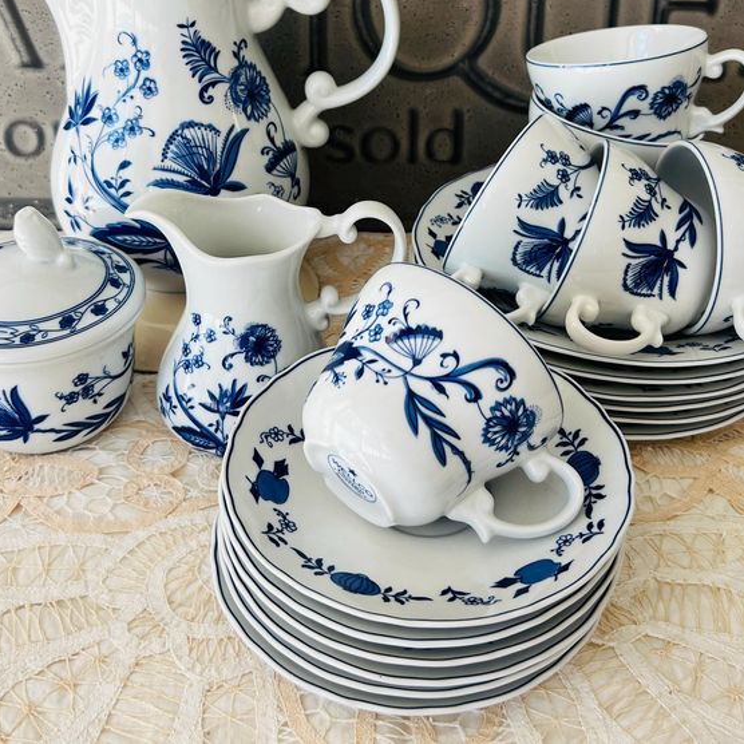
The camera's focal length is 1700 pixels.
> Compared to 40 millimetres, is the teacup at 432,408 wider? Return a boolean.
true
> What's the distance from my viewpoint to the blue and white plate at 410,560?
~638 millimetres
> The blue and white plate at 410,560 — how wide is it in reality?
~148 millimetres
